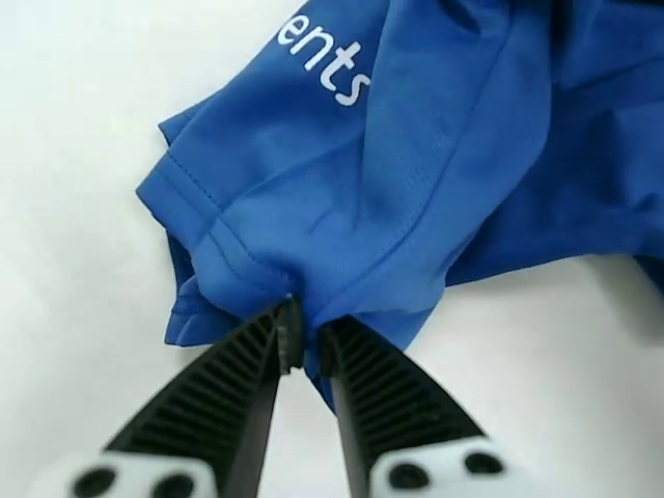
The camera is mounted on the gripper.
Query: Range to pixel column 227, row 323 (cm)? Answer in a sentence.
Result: Pixel column 227, row 323 is at a depth of 18.8 cm.
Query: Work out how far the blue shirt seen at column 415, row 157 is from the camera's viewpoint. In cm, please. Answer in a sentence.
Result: In camera coordinates, the blue shirt seen at column 415, row 157 has a depth of 13.9 cm.
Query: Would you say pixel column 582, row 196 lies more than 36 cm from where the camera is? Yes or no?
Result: No
